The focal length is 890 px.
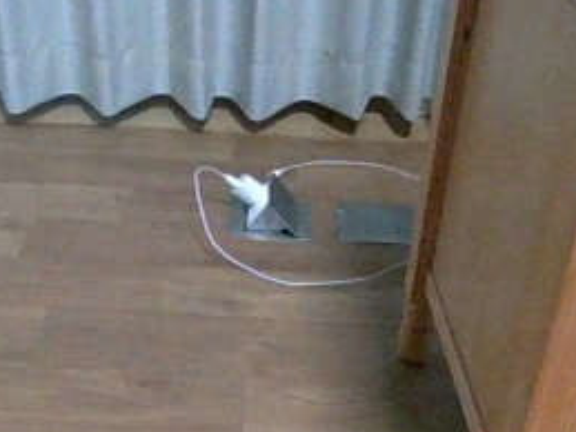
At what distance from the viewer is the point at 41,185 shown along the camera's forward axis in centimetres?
135.7

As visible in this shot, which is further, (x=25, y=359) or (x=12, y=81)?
(x=12, y=81)

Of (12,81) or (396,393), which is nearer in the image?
(396,393)

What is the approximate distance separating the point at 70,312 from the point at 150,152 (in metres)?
0.483

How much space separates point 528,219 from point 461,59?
0.249 m

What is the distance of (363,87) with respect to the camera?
4.990 ft

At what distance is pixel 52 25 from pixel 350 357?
2.641 feet

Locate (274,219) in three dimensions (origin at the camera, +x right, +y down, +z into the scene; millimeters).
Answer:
(-20, 7, 1284)

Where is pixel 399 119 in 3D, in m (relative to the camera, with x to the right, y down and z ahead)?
(0.191, -0.164, 1.580)

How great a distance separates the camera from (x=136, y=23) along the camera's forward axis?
1.493 meters

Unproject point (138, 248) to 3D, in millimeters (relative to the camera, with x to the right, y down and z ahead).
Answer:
(-205, 45, 1212)

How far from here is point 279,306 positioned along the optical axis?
3.634 ft

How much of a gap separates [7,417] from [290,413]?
0.975ft

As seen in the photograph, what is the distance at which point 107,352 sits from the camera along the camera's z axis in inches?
39.40

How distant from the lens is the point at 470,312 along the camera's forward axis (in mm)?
765

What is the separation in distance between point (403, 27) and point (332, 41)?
12.1cm

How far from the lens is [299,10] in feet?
4.855

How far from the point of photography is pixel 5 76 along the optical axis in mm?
1500

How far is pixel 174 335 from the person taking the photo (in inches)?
40.93

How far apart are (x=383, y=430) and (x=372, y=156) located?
69.6 centimetres
